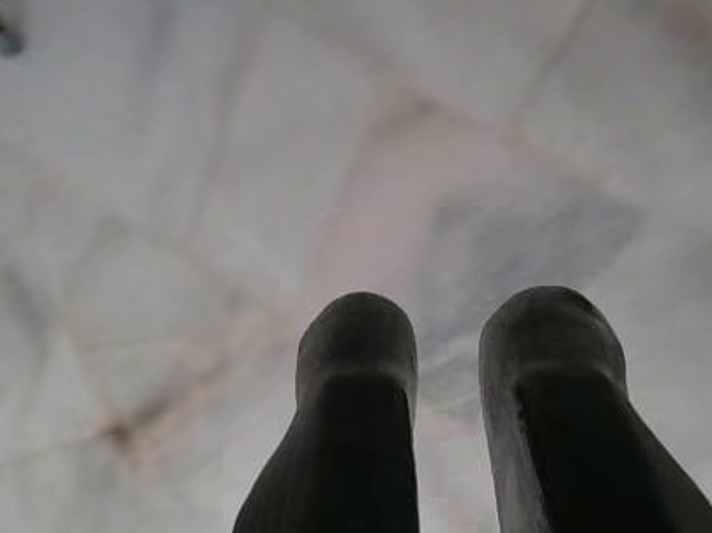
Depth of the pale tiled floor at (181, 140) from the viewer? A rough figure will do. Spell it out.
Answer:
twenty-nine inches
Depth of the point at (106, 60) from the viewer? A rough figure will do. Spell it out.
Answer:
thirty-one inches
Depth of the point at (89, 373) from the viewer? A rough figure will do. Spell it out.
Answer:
thirty-two inches
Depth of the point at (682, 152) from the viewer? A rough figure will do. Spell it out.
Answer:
twenty-two inches
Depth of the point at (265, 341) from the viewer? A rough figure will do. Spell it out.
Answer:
twenty-eight inches
